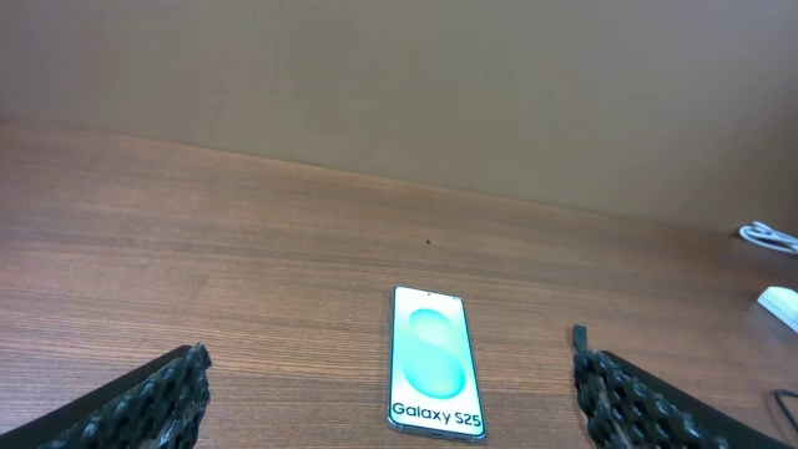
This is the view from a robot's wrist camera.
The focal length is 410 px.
1. if the hand moves 0.2m straight ahead, does it still fall short of the phone
Answer yes or no.
no
2. How far left or right should I steer the arm to line up with the phone?
0.026m to the right
